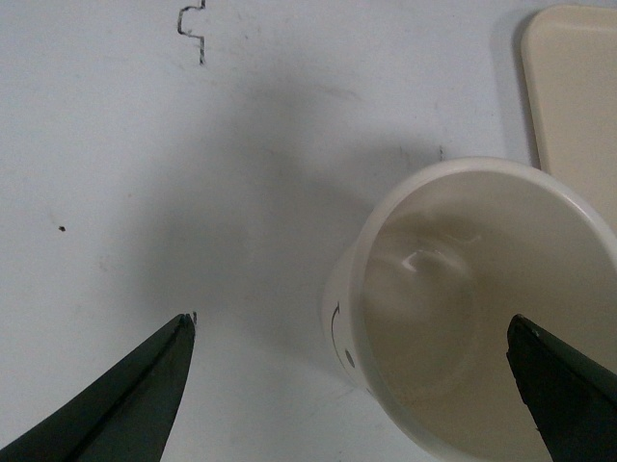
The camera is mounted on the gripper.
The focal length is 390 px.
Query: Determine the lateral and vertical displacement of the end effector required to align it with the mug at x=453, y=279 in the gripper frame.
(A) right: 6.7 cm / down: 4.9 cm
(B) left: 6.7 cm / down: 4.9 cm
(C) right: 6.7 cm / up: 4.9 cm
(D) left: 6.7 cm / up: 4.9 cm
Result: (A)
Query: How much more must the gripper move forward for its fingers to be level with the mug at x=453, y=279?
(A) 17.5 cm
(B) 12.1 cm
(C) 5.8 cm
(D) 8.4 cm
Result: (D)
